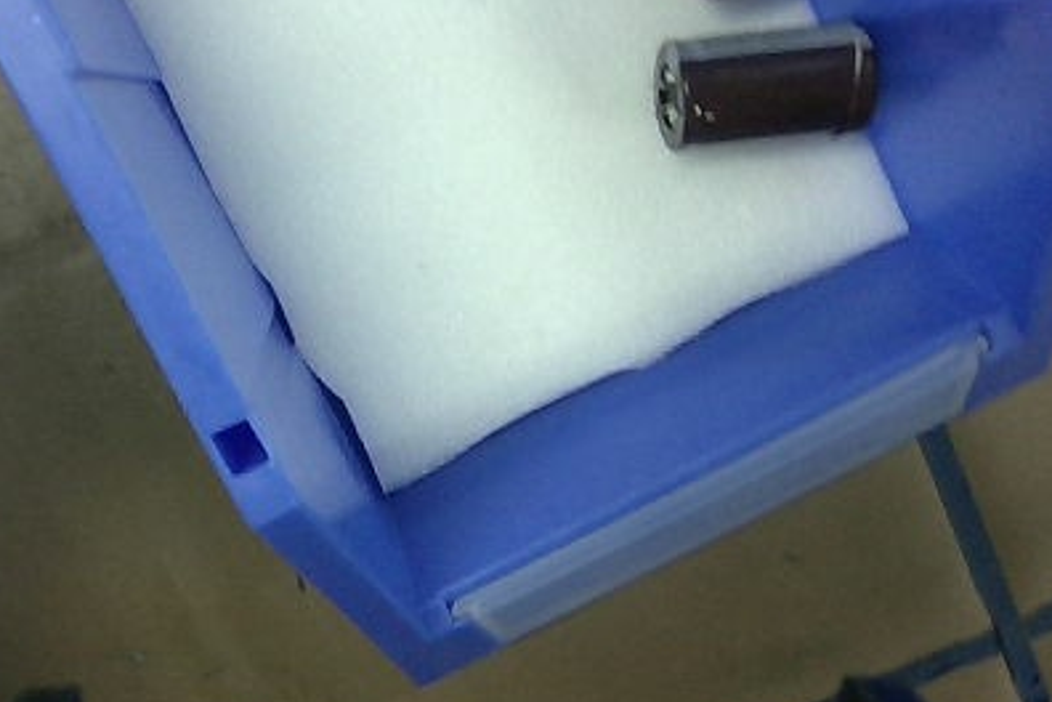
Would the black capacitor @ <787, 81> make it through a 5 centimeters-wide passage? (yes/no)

Yes

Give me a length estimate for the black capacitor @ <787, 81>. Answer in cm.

Approximately 5.5 centimeters

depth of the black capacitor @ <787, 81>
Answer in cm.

Approximately 31.2 centimeters

